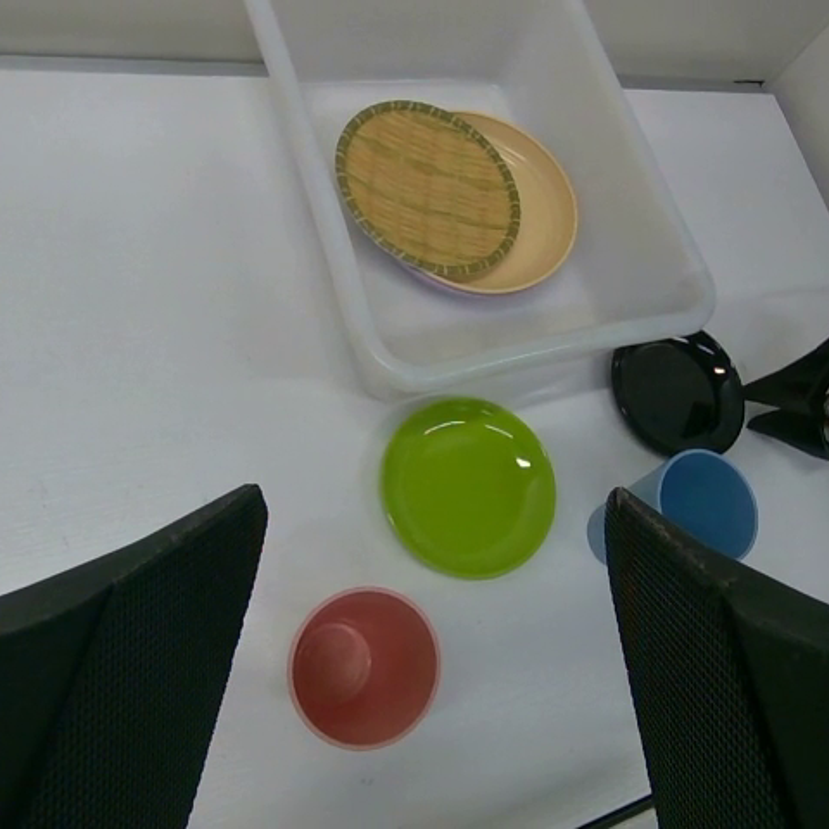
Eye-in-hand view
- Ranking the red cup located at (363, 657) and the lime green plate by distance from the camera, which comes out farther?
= lime green plate
